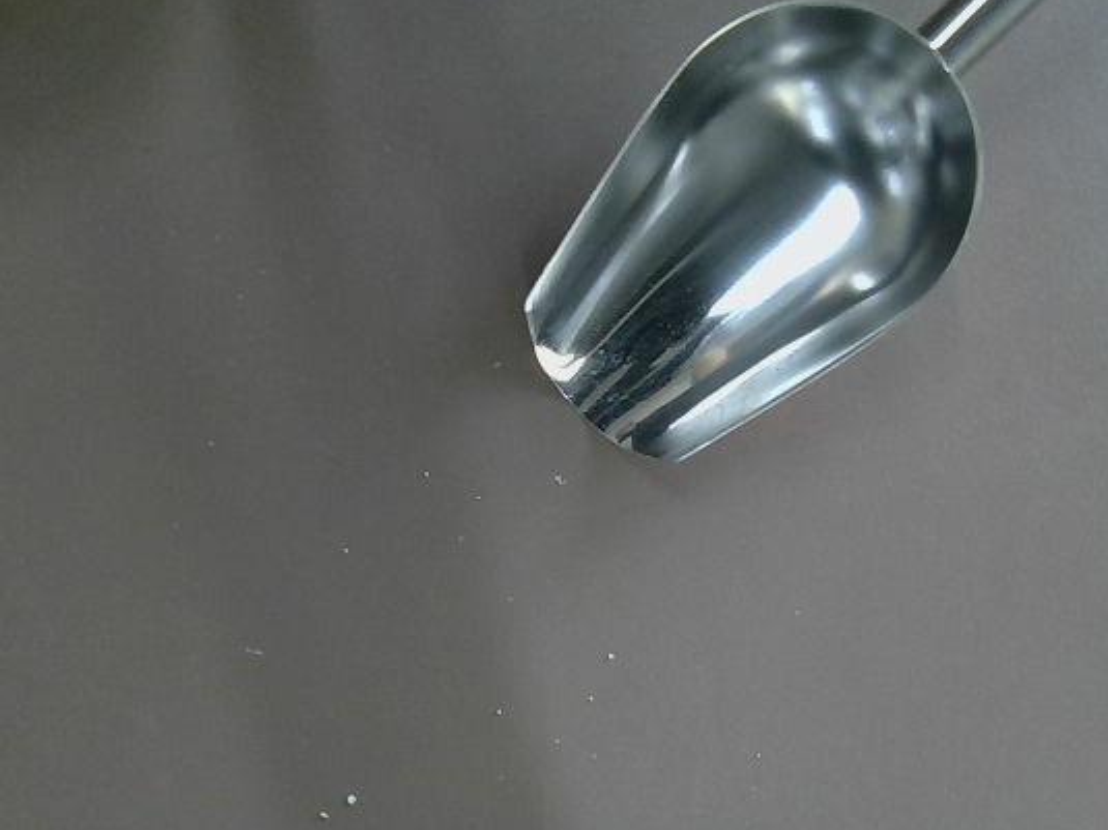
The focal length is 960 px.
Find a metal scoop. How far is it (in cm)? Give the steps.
Location: (769, 220)
Opposite edges: (657, 98), (930, 286)
Size in pixels = √((930 - 657)² + (286 - 98)²) = 331 px
Physical size ≈ 9.6 cm
Distance from the camera = focal length · physical size / size in pixels = 960 · 9.6 / 331 = 27.8 cm
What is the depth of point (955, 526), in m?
0.321
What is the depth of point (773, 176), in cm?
28.6
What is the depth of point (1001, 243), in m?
0.313
